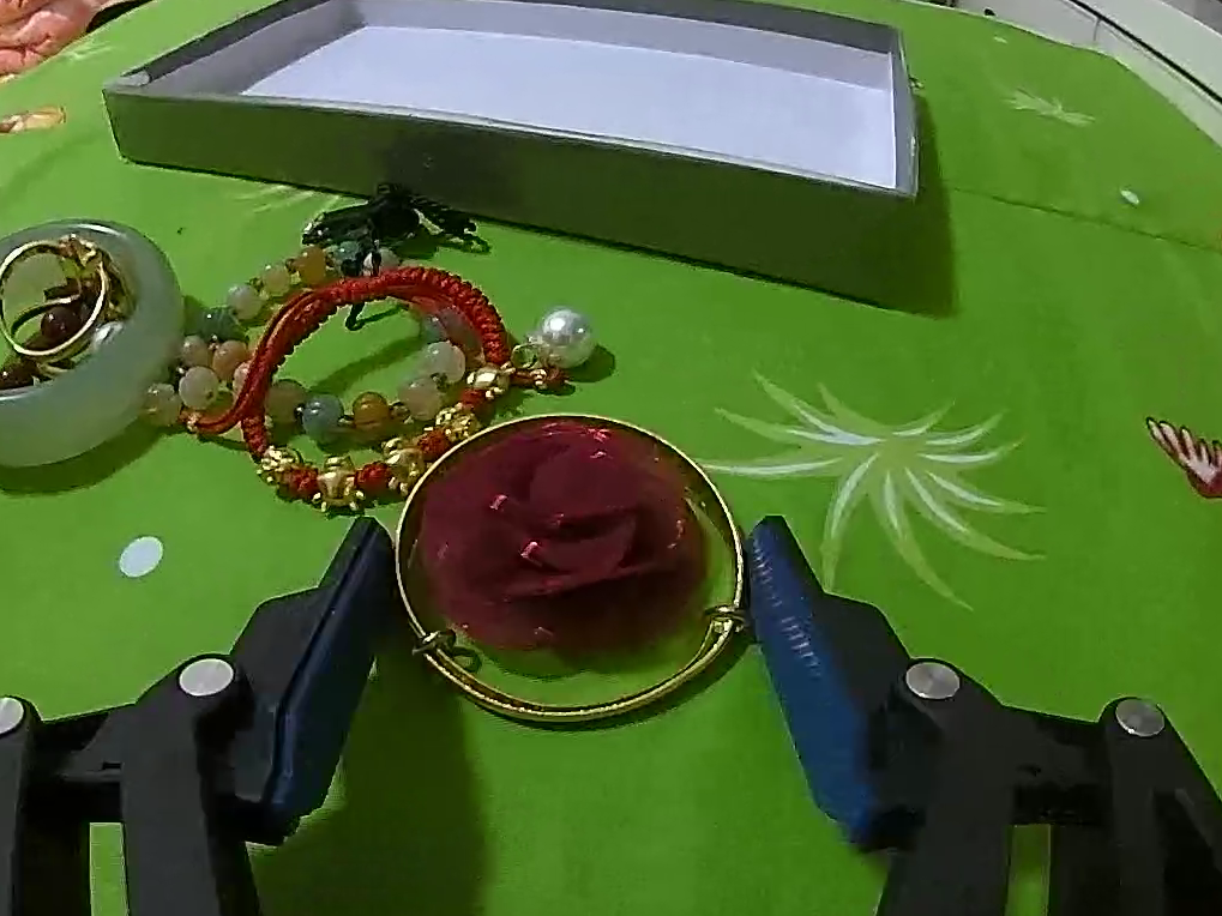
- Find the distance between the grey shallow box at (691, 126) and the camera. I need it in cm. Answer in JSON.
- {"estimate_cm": 25.8}
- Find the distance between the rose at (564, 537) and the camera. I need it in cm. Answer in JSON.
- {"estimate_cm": 11.5}
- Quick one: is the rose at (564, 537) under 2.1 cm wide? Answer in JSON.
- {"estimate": false}
